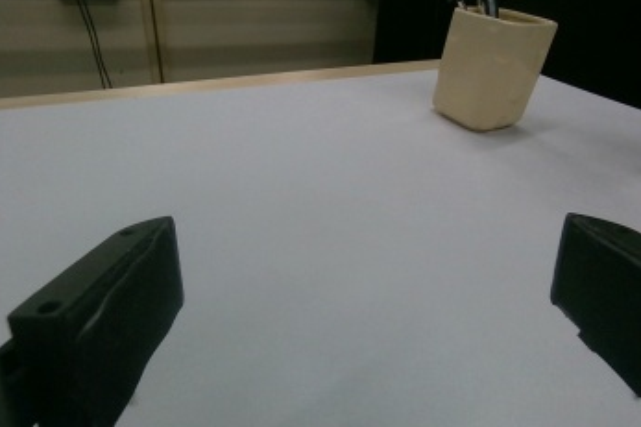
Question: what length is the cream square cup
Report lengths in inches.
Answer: 5.5

